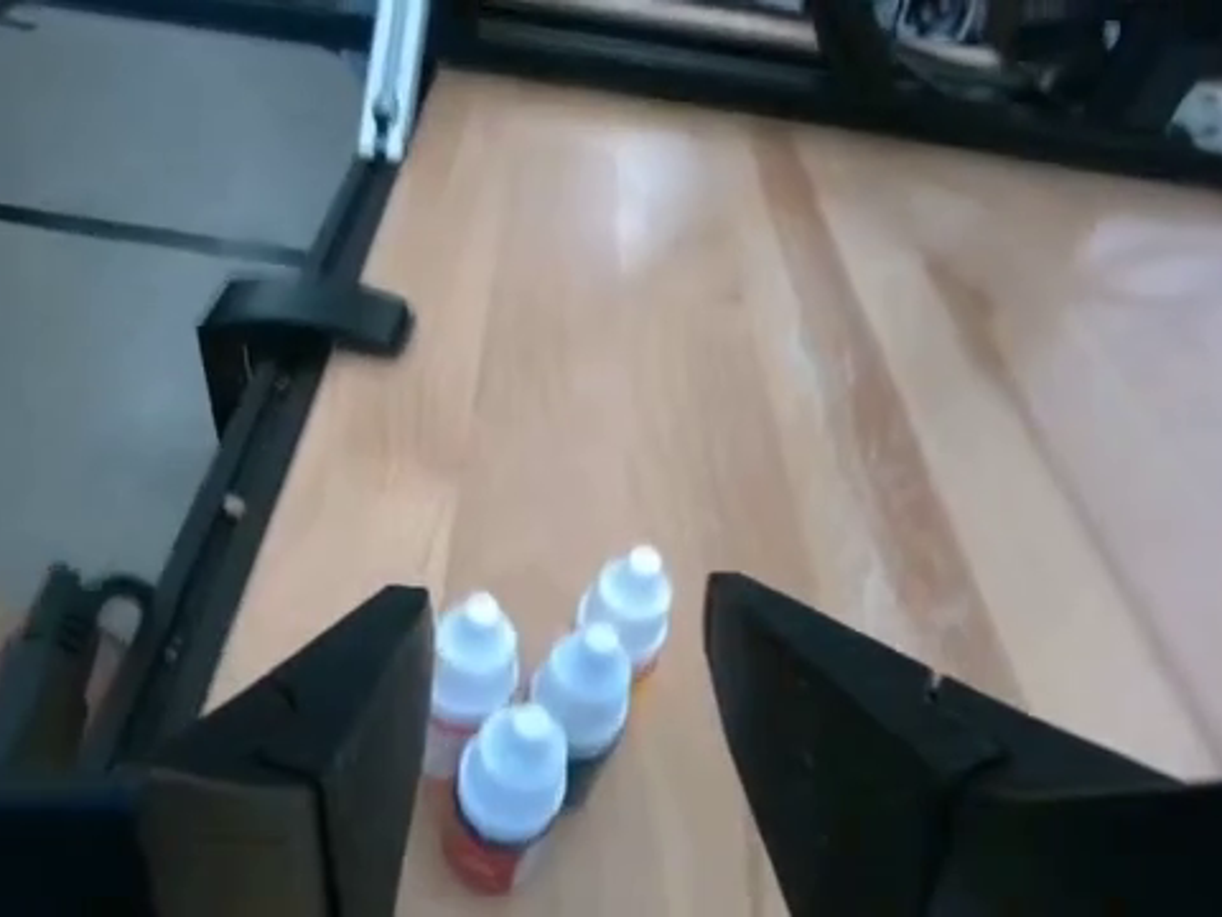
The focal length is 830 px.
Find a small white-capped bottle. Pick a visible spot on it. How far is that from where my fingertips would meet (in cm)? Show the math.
Where the fingertips would meet: pixel (573, 601), depth ≈ 10.9 cm
Small white-capped bottle: pixel (515, 762), depth ≈ 13.0 cm
Ahead = object depth - fingertip depth = 13.0 - 10.9 = 2.1 cm
Right of the fingertips ≈ -0.7 cm
Down from the fingertips ≈ 2.9 cm
Straight-line distance = √(ahead² + right² + down²) = √(2.1² + (-0.7)² + 2.9²) = 3.6 cm
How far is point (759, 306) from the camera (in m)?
0.301
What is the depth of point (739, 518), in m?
0.225
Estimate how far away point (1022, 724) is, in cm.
6.6
